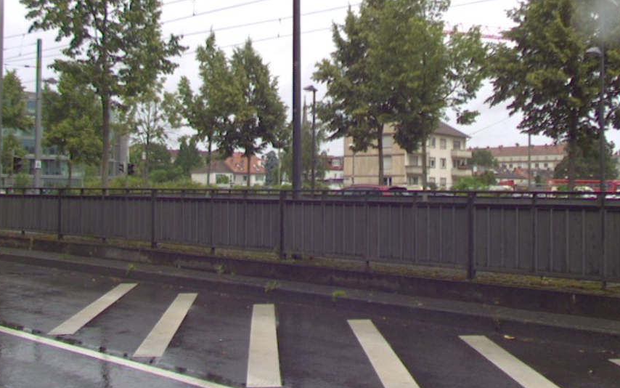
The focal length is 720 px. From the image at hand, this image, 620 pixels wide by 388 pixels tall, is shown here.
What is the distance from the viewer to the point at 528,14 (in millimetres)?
28859

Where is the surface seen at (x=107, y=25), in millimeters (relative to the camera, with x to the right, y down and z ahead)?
(-3798, -3066, 13388)

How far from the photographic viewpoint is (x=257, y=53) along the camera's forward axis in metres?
43.1

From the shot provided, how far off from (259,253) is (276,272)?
20.5 inches

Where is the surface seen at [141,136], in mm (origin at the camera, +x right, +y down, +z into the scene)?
(-11695, -3917, 49848)

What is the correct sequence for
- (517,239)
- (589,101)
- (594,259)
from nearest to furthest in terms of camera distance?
(594,259), (517,239), (589,101)

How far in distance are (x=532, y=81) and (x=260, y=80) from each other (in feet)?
61.6

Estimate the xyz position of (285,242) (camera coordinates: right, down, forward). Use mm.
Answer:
(-331, 635, 9806)

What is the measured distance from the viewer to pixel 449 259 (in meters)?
8.20

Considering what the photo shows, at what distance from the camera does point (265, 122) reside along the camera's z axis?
42.6 m

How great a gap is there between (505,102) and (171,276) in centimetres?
2553

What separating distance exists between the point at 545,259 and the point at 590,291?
1.68ft

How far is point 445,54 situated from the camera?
2102 centimetres

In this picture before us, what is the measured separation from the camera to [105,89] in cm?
1290

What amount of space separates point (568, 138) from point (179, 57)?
22.5 m

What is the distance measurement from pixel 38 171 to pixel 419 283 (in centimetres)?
3216

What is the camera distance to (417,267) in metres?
8.45

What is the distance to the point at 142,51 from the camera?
12.8m

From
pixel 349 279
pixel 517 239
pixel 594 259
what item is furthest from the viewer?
pixel 349 279

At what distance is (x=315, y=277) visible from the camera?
30.5ft

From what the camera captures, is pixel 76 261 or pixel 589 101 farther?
pixel 589 101

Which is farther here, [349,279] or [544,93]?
[544,93]

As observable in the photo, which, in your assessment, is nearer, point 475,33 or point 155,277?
point 155,277
